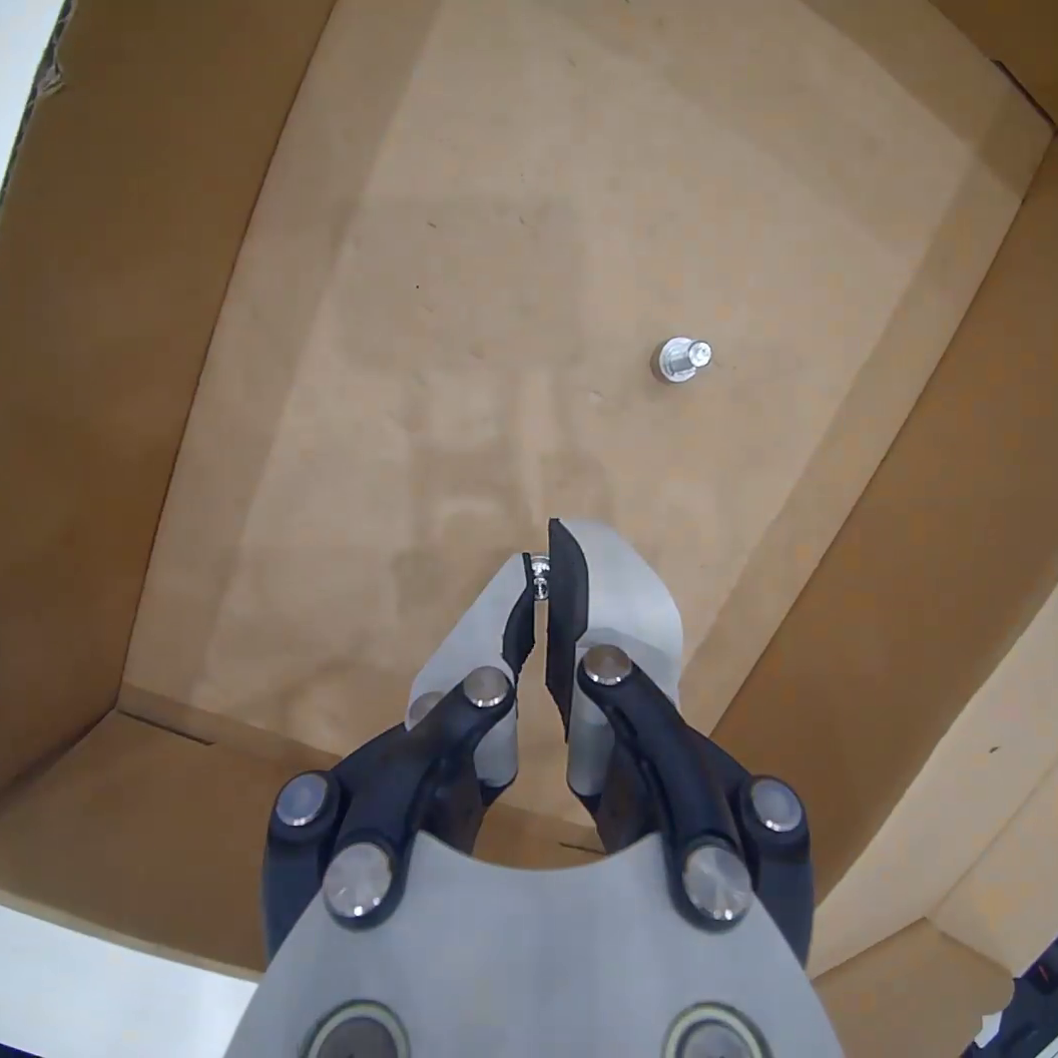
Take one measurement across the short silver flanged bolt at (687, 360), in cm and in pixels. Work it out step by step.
Actual size ≈ 1.7 cm
Edge pixels: (653, 360), (710, 360)
Size in pixels = 710 − 653 = 57 px
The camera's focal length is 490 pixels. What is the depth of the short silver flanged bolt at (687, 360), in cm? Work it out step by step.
Depth = focal length × actual size / size in pixels = 490 × 1.7 / 57 = 14.6 cm
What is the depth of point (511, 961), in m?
0.050
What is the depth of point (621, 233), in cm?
13.8
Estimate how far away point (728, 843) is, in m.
0.061
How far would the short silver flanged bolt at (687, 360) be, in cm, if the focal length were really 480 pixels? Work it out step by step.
Depth = focal length × actual size / size in pixels = 480 × 1.7 / 57 = 14.3 cm
